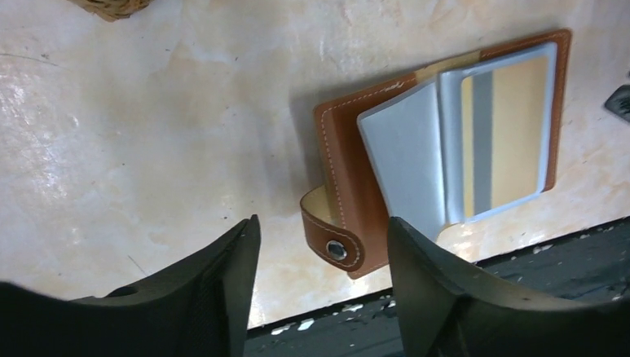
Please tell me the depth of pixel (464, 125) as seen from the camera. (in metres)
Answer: 0.190 m
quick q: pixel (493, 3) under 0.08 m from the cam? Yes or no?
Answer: No
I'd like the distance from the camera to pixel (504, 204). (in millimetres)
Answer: 218 mm
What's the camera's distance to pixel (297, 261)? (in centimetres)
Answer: 20.4 cm
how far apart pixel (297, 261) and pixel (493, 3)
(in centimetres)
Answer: 17.4 cm
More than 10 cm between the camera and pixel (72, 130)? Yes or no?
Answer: Yes
